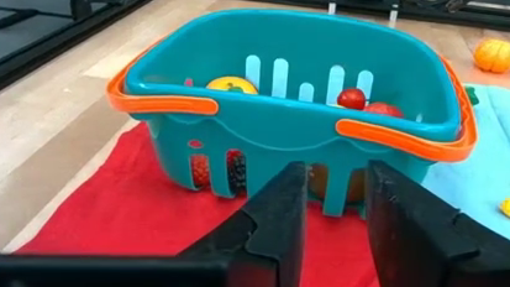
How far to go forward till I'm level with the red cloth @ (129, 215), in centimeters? roughly 13.7 centimeters
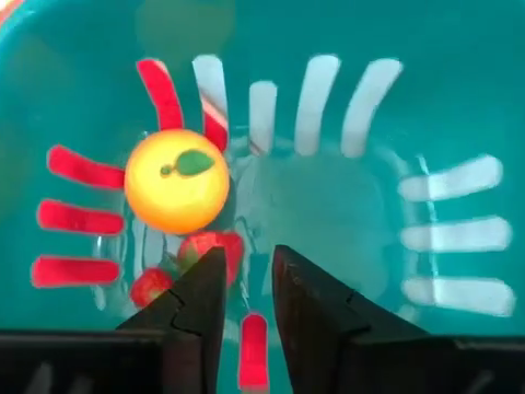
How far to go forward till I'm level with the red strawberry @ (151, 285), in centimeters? roughly 6.2 centimeters
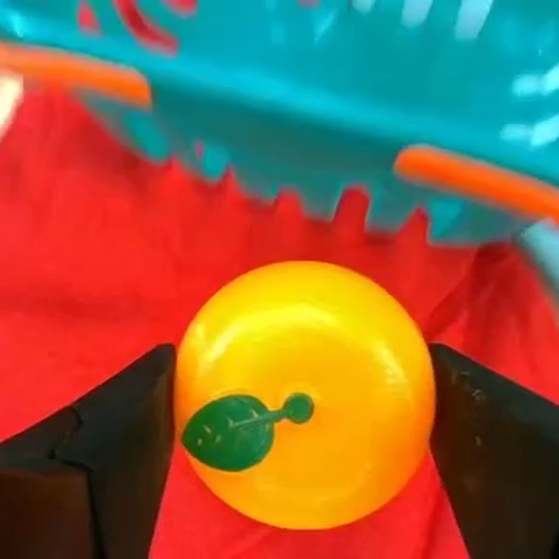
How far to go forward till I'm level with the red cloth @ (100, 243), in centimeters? roughly 11.8 centimeters
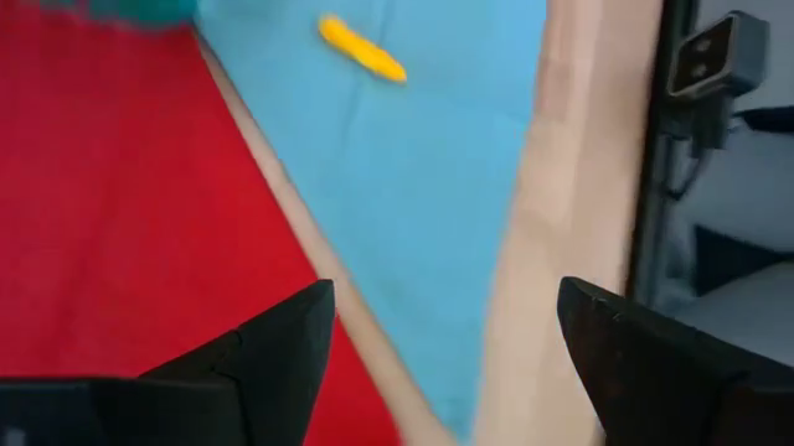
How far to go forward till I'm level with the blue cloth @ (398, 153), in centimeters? roughly 16.4 centimeters
